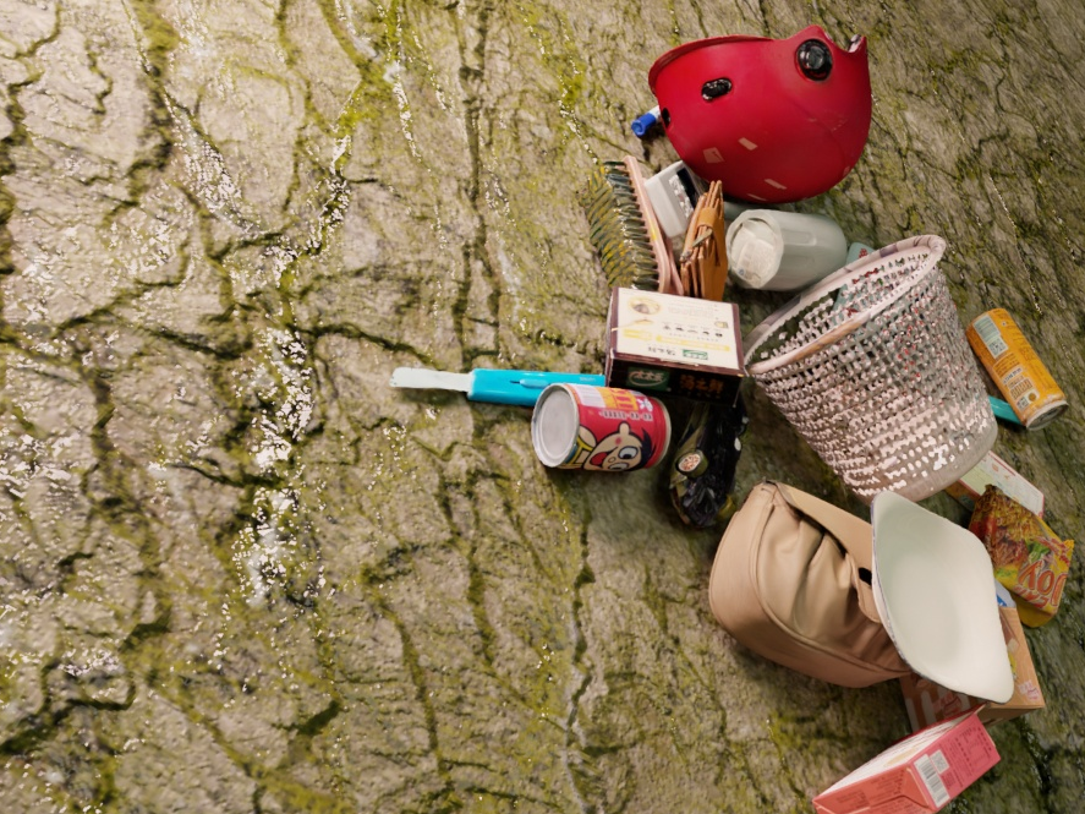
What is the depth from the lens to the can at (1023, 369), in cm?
132.8
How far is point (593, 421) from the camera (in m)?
0.861
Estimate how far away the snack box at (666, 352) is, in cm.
94.8
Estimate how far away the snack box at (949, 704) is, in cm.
100.9
